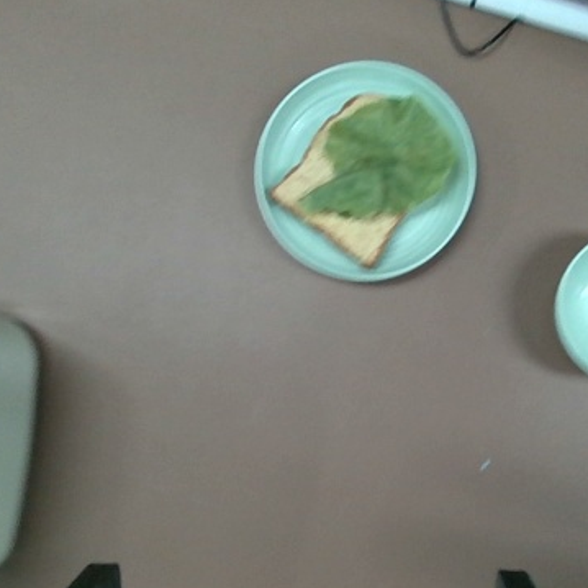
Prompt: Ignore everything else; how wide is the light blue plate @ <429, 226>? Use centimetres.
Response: Approximately 21 centimetres.

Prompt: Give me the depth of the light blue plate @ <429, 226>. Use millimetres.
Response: The camera is 595 millimetres from the light blue plate @ <429, 226>.

